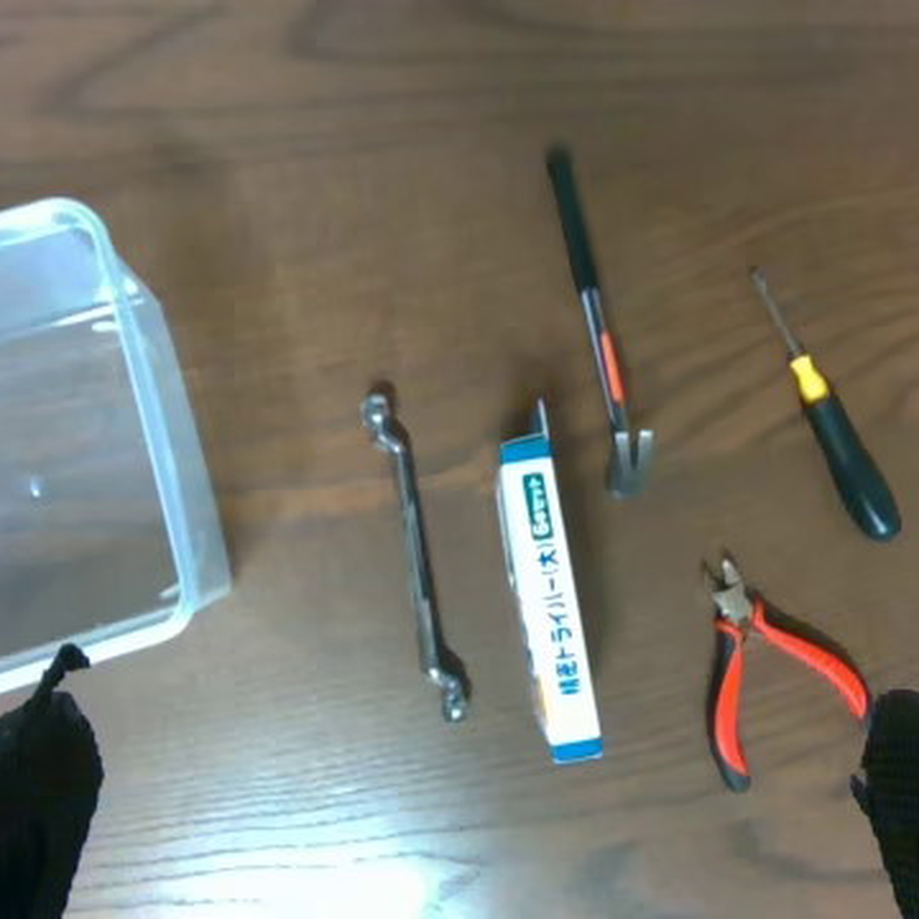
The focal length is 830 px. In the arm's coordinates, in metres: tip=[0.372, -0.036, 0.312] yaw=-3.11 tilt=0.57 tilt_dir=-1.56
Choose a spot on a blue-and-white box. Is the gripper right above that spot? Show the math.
Blue-and-white box: pixel (527, 486)
Going straight down, the gripper lands at: (466, 619)
Offset right in the picture: about 0.024 m
Offset up in the picture: about 0.058 m
Picture right, in the arm's axes = (cos(yaw), sin(yaw)) = (cos(-3.11), sin(-3.11)) = (-1.000, -0.032)
Picture up, in the arm's axes = (-sin(yaw), cos(yaw)) = (0.032, -1.000)
Move = offset right * picture right + offset up * picture up = 0.024 * (-1.000, -0.032) + 0.058 * (0.032, -1.000) = (-0.022, -0.059) m
Goal = tip + move = (0.372, -0.036) + (-0.022, -0.059) = (0.350, -0.095) m
Distance to move = sqrt((-0.022)^2 + (-0.059)^2) = 0.063 m
Lined up (within 0.02 m)? 0.063 >= 0.02, so no
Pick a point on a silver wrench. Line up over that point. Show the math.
Silver wrench: pixel (373, 409)
Going straight down, the gripper lands at: (466, 619)
Offset right in the picture: about -0.048 m
Offset up in the picture: about 0.104 m
Picture right, in the arm's axes = (cos(yaw), sin(yaw)) = (cos(-3.11), sin(-3.11)) = (-1.000, -0.032)
Picture up, in the arm's axes = (-sin(yaw), cos(yaw)) = (0.032, -1.000)
Move = offset right * picture right + offset up * picture up = -0.048 * (-1.000, -0.032) + 0.104 * (0.032, -1.000) = (0.051, -0.102) m
Goal = tip + move = (0.372, -0.036) + (0.051, -0.102) = (0.423, -0.138) m
Distance to move = sqrt(0.051^2 + (-0.102)^2) = 0.114 m
Lined up already (within 0.02 m)? 0.114 >= 0.02, so no
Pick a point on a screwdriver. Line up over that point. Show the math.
Screwdriver: pixel (864, 486)
Going straight down, the gripper lands at: (466, 619)
Offset right in the picture: about 0.194 m
Offset up in the picture: about 0.066 m
Picture right, in the arm's axes = (cos(yaw), sin(yaw)) = (cos(-3.11), sin(-3.11)) = (-1.000, -0.032)
Picture up, in the arm's axes = (-sin(yaw), cos(yaw)) = (0.032, -1.000)
Move = offset right * picture right + offset up * picture up = 0.194 * (-1.000, -0.032) + 0.066 * (0.032, -1.000) = (-0.192, -0.072) m
Goal = tip + move = (0.372, -0.036) + (-0.192, -0.072) = (0.180, -0.108) m
Distance to move = sqrt((-0.192)^2 + (-0.072)^2) = 0.205 m
Lined up already (within 0.02 m)? 0.205 >= 0.02, so no
